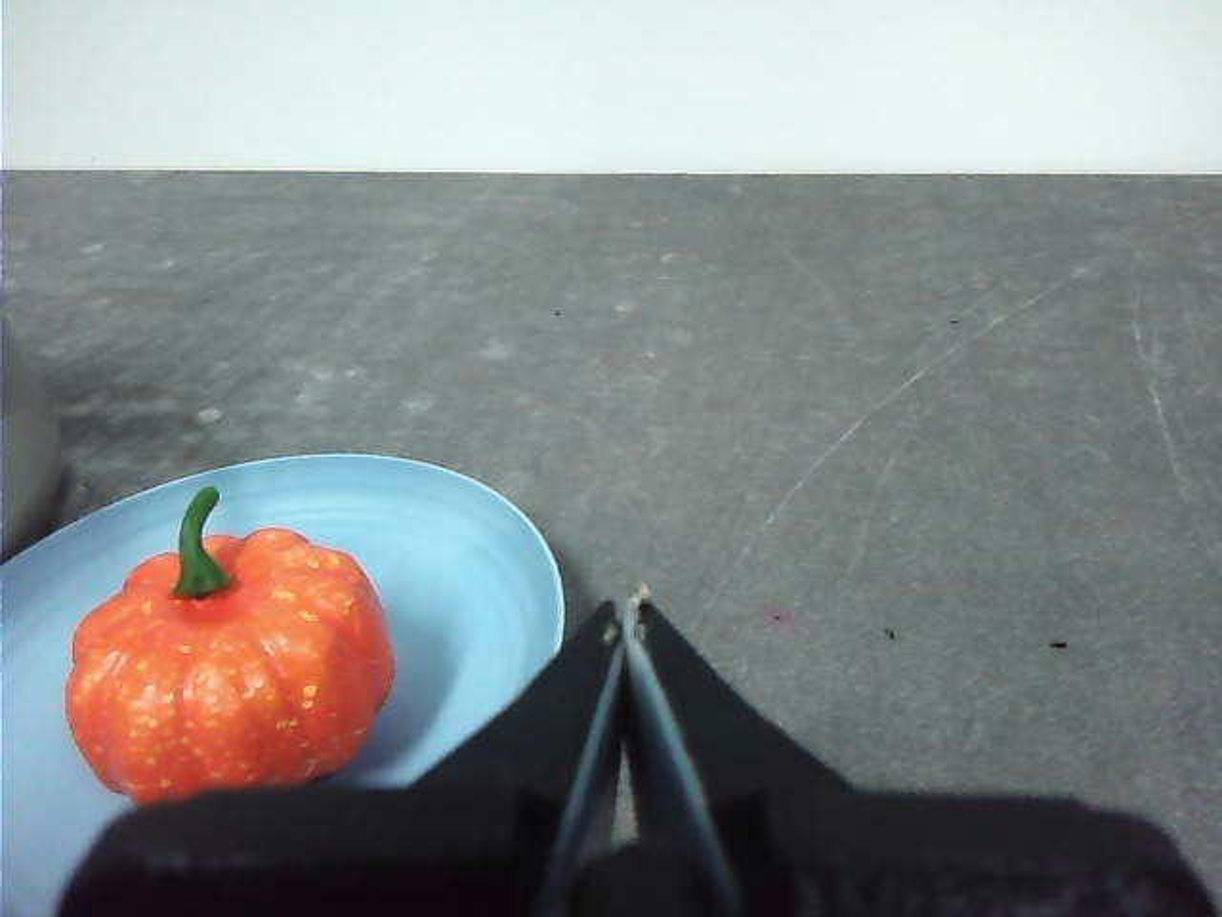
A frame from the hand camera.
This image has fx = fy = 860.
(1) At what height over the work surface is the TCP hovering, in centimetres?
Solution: Approx. 11.8 centimeters.
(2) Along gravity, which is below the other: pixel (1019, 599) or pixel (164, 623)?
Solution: Pixel (1019, 599).
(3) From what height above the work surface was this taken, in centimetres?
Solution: Approx. 21.5 centimeters.
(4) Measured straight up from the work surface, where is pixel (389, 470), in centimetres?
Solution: Approx. 2.3 centimeters.
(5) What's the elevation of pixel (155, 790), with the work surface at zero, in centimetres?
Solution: Approx. 4.0 centimeters.
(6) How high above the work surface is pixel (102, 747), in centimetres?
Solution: Approx. 4.5 centimeters.
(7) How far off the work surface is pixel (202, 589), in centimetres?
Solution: Approx. 6.0 centimeters.
